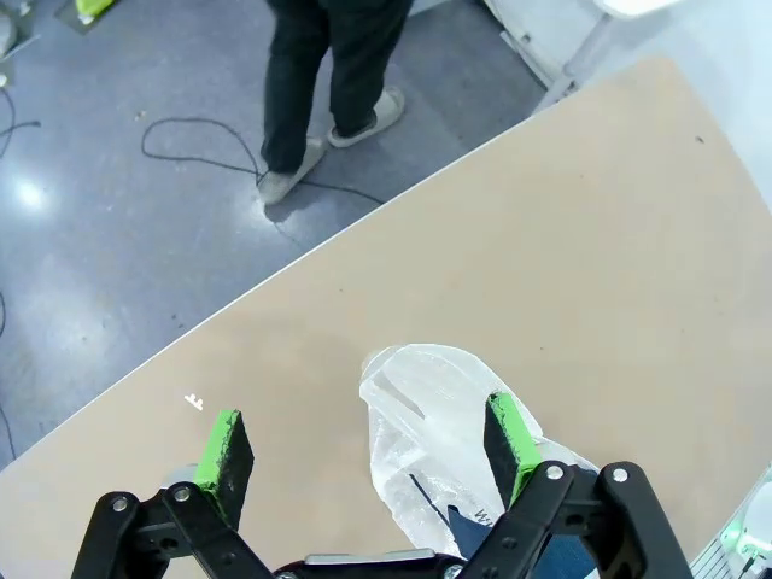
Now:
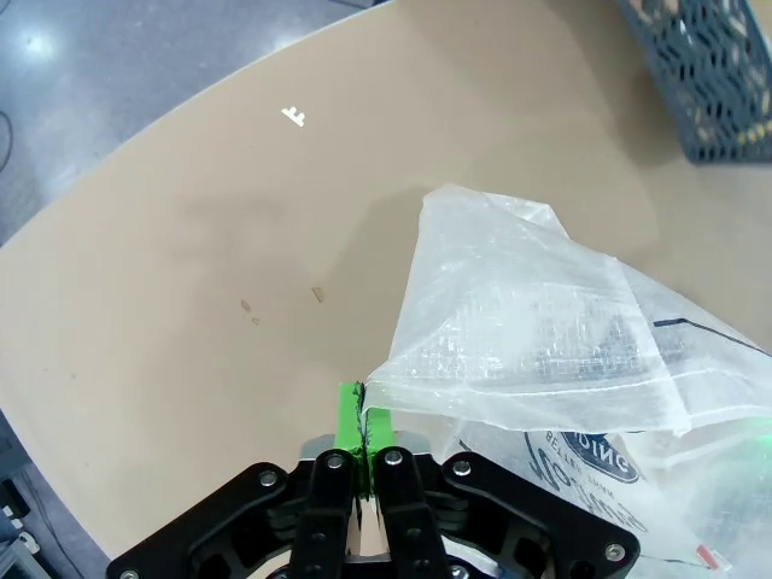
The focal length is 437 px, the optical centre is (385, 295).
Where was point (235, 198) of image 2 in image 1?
[162, 468]
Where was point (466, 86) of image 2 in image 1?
[333, 360]
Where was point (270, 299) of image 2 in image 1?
hidden
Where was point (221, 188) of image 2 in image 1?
[150, 460]
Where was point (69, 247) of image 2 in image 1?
[48, 489]
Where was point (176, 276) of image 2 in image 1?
hidden
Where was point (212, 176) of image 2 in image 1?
[142, 450]
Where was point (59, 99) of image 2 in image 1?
[45, 279]
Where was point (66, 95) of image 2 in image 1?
[51, 276]
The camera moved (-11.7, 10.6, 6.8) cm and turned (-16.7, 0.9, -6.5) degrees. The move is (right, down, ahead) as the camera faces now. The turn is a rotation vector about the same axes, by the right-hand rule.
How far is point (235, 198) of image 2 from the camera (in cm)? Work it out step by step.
In image 1: (162, 468)
Lens distortion: too large to triangulate
Estimated depth: about 31.9 cm
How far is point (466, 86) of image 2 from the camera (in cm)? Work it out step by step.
In image 1: (333, 360)
Lens distortion: too large to triangulate
Estimated depth: about 31.9 cm
